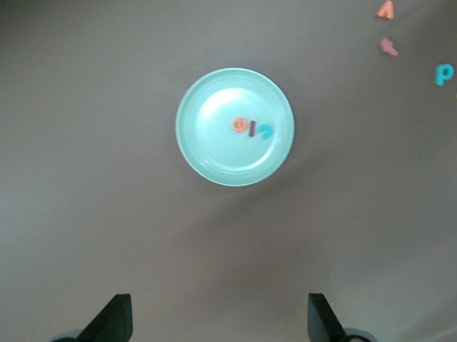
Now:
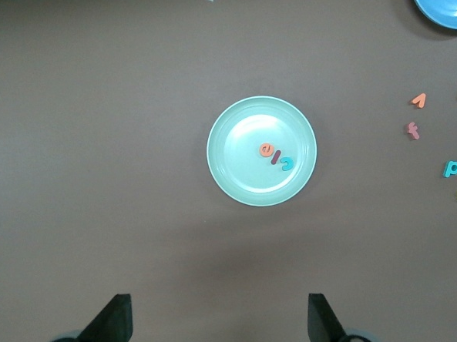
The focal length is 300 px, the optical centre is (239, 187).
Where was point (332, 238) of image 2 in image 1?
[337, 188]
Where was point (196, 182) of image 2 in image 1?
[183, 181]
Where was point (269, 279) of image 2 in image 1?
[287, 248]
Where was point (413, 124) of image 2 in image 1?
[386, 40]
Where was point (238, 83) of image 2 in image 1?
[186, 66]
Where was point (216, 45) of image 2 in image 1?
[148, 33]
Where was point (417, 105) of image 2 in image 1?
[385, 17]
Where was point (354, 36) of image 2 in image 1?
out of view
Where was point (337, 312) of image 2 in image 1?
[365, 256]
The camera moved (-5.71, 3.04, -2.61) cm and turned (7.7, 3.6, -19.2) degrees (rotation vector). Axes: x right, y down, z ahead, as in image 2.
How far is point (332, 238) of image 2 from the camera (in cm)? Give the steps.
Match in image 1: (337, 188)
Lens distortion: small
With the camera's turn undone = (337, 188) rotated by (-7.7, -3.6, 19.2) degrees = (306, 257)
Parallax in x = 306 − 332 = -26 px
Pixels from centre = 306 − 239 = 67 px
Depth = (focal length × move right − pixels from centre × move ahead) / parallax = (300 × (-5.71) − 67 × (-2.61)) / (-26) = (-1713 − (-174.87)) / (-26) = -1538.13 / (-26) = 59.2 cm
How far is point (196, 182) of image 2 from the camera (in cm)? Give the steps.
Match in image 1: (183, 181)
Lens distortion: small
With the camera's turn undone = (183, 181) rotated by (-7.7, -3.6, 19.2) degrees = (162, 199)
Parallax in x = 162 − 196 = -34 px
Pixels from centre = 162 − 239 = -77 px
Depth = (focal length × move right − pixels from centre × move ahead) / parallax = (300 × (-5.71) − (-77) × (-2.61)) / (-34) = (-1713 − 200.97) / (-34) = -1913.97 / (-34) = 56.3 cm
